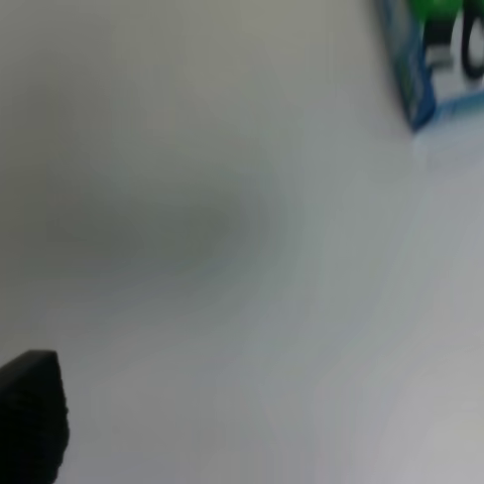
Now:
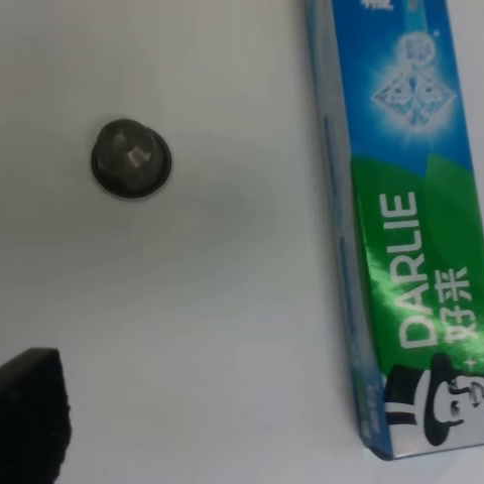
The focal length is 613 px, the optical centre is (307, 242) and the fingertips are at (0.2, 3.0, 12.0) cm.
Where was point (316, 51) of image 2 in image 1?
out of view
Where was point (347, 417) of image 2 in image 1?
[396, 109]
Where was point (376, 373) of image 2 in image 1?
[414, 32]
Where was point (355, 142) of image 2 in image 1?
out of view
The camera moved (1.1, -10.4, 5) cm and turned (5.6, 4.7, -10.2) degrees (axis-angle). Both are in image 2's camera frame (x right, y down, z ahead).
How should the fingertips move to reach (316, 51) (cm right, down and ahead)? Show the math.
Match in image 1: out of view, so can't triangulate
Depth by eye: about 29.9 cm
Right of the camera = (x - centre x) * depth / focal length = (316 - 307) * 29.9 / 613 = 0.4 cm
Down from the camera = (y - centre y) * depth / focal length = (51 - 242) * 29.9 / 613 = -9.3 cm
Offset = (right, down, depth) - fingertips = (0.4, -9.3, 29.9) - (0.2, 3.0, 12.0) = (0.2, -12.3, 17.9) cm
Between the fingers? no
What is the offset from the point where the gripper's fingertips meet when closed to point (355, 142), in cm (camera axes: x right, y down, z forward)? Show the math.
Match in image 1: out of view, so can't triangulate
Depth by eye: about 25.9 cm
Right of the camera = (x - centre x) * depth / focal length = (355 - 307) * 25.9 / 613 = 2.0 cm
Down from the camera = (y - centre y) * depth / focal length = (142 - 242) * 25.9 / 613 = -4.2 cm
Offset = (right, down, depth) - fingertips = (2.0, -4.2, 25.9) - (0.2, 3.0, 12.0) = (1.8, -7.2, 13.9) cm
Between the fingers? no
